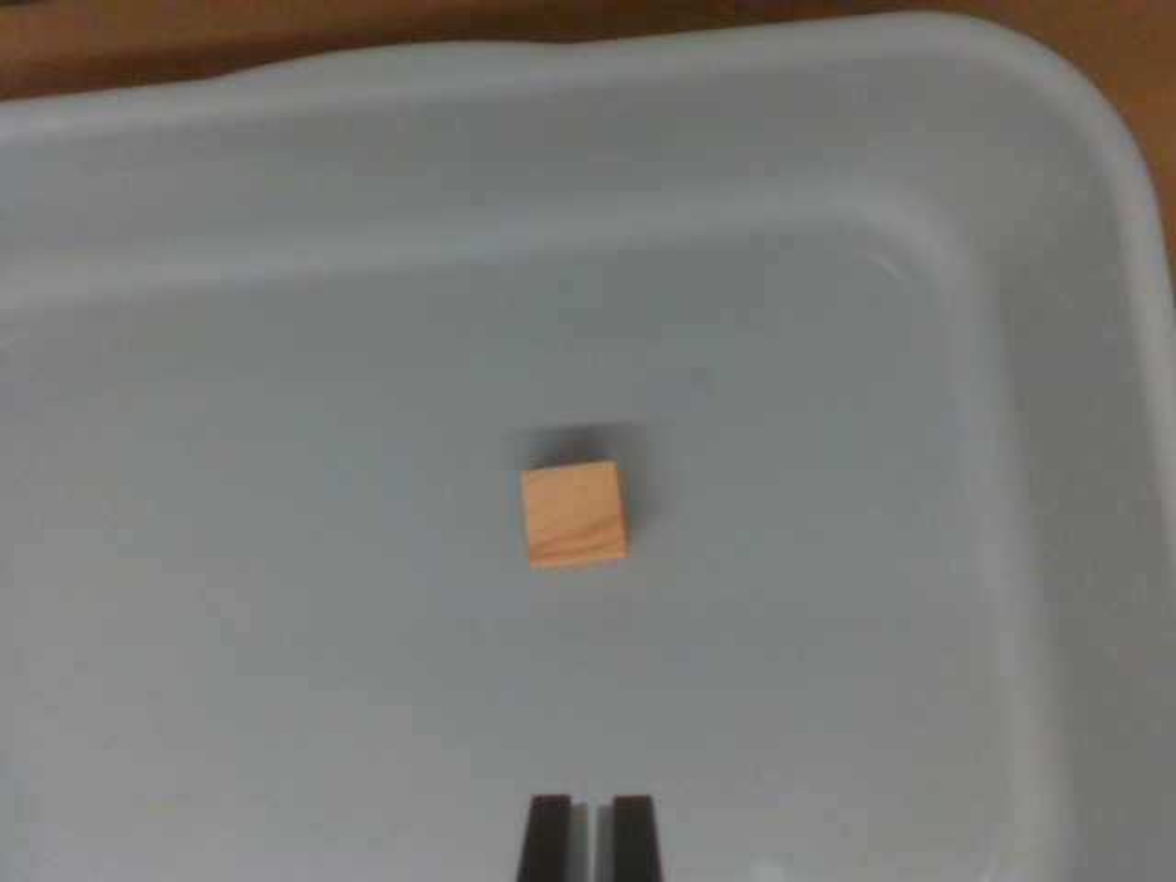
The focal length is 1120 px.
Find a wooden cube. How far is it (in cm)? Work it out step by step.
Position in the image: (574, 513)
Endpoints: (567, 467), (579, 562)
Apparent size = √((579 − 567)² + (562 − 467)²) = 96 px
Actual size ≈ 4.3 cm
Depth = focal length × actual size ÷ apparent size = 1120 × 4.3 ÷ 96 = 50.2 cm
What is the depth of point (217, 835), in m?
0.527
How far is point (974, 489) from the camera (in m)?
0.548
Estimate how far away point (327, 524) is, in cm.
54.0
